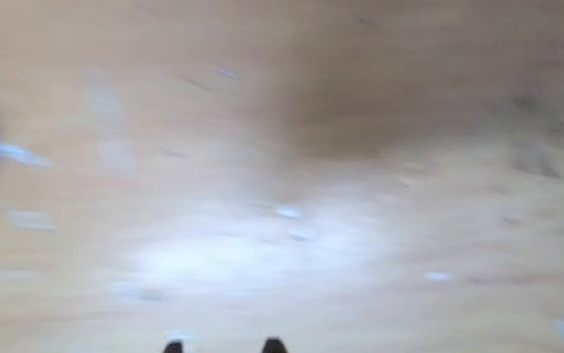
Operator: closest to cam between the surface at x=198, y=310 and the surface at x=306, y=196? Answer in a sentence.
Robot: Comparing the surface at x=198, y=310 and the surface at x=306, y=196, the smaller distance from the camera belongs to the surface at x=306, y=196.
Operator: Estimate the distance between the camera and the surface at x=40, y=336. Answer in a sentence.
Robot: From the look of it, the surface at x=40, y=336 is 0.174 m from the camera.
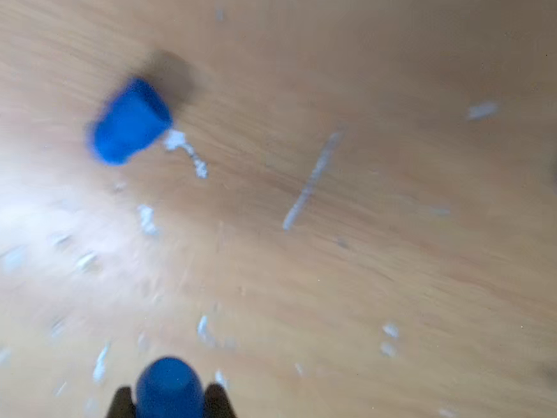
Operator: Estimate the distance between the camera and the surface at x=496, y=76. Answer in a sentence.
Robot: From the look of it, the surface at x=496, y=76 is 0.134 m from the camera.
